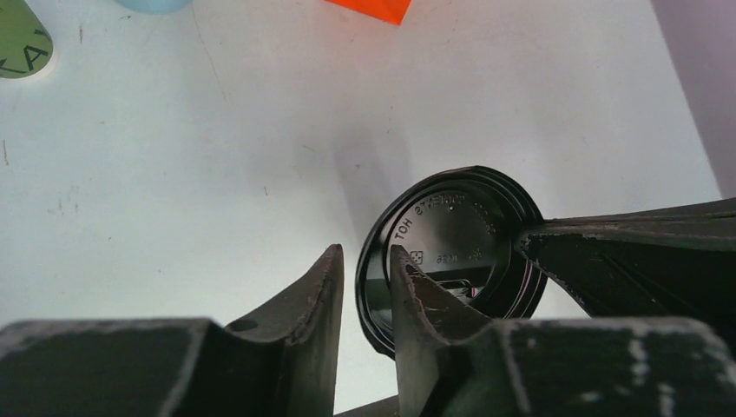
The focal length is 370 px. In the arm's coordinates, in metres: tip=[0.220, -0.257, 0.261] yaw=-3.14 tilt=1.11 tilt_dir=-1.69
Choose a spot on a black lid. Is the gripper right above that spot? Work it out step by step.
Black lid: pixel (456, 219)
Spot straight below the gripper: (360, 256)
Offset right in the image: about 0.043 m
Offset up in the image: about 0.017 m
Image right, in the arm's axes = (cos(yaw), sin(yaw)) = (cos(-3.14), sin(-3.14)) = (-1.000, -0.002)
Image up, in the arm's axes = (-sin(yaw), cos(yaw)) = (0.002, -1.000)
Move = offset right * image right + offset up * image up = 0.043 * (-1.000, -0.002) + 0.017 * (0.002, -1.000) = (-0.043, -0.017) m
New position = tip + move = (0.220, -0.257) + (-0.043, -0.017) = (0.177, -0.274) m
Length of the move = sqrt((-0.043)^2 + (-0.017)^2) = 0.046 m
Lined up (within 0.02 m)? 0.046 >= 0.02, so no
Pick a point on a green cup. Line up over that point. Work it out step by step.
Green cup: pixel (26, 45)
Spot straight below the gripper: (360, 256)
Offset right in the image: about -0.265 m
Offset up in the image: about 0.201 m
Image right, in the arm's axes = (cos(yaw), sin(yaw)) = (cos(-3.14), sin(-3.14)) = (-1.000, -0.002)
Image up, in the arm's axes = (-sin(yaw), cos(yaw)) = (0.002, -1.000)
Move = offset right * image right + offset up * image up = -0.265 * (-1.000, -0.002) + 0.201 * (0.002, -1.000) = (0.265, -0.200) m
New position = tip + move = (0.220, -0.257) + (0.265, -0.200) = (0.485, -0.457) m
Length of the move = sqrt(0.265^2 + (-0.200)^2) = 0.332 m
Lined up before moving (within 0.02 m)? 0.332 >= 0.02, so no
